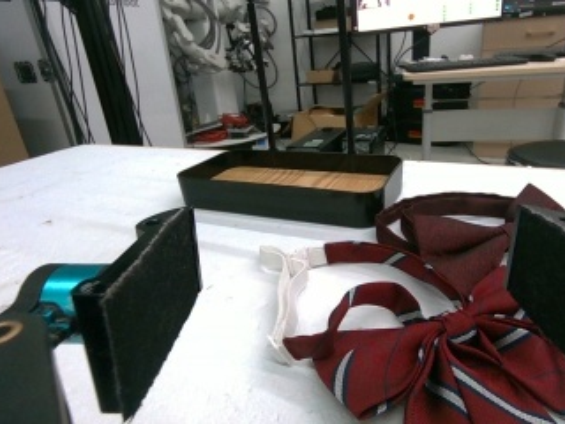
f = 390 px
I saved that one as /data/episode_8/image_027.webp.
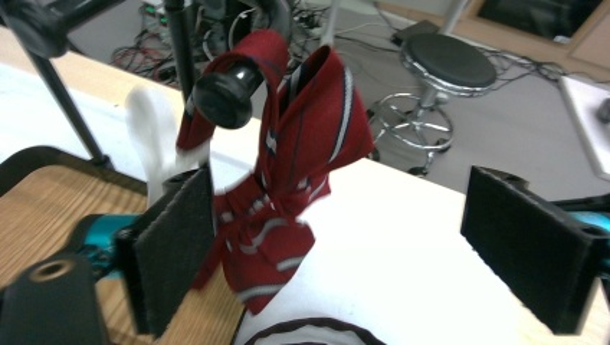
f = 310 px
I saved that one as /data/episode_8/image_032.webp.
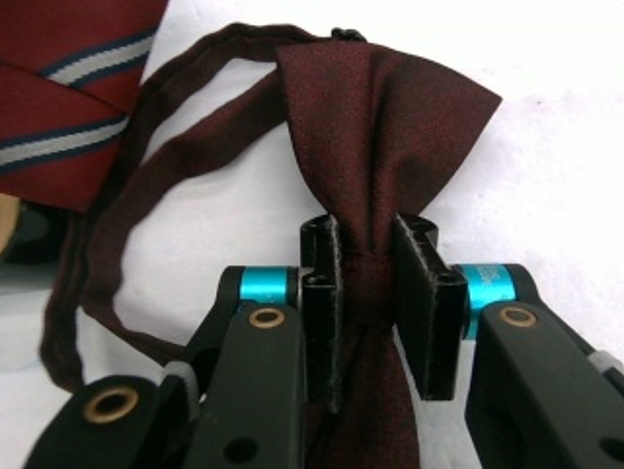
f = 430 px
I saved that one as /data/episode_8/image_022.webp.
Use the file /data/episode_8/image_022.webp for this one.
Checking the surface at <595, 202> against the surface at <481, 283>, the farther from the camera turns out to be the surface at <595, 202>.
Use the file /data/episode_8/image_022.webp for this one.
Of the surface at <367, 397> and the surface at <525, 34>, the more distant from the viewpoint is the surface at <525, 34>.
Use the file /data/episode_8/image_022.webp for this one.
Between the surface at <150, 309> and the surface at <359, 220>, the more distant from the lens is the surface at <150, 309>.
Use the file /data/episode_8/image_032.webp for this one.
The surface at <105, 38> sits one hundred forty-four centimetres from the camera.
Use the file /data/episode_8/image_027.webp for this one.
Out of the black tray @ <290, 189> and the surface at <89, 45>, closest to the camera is the black tray @ <290, 189>.
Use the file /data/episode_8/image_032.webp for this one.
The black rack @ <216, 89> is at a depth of seven centimetres.
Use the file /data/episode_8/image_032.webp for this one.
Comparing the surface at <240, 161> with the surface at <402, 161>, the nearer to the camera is the surface at <240, 161>.
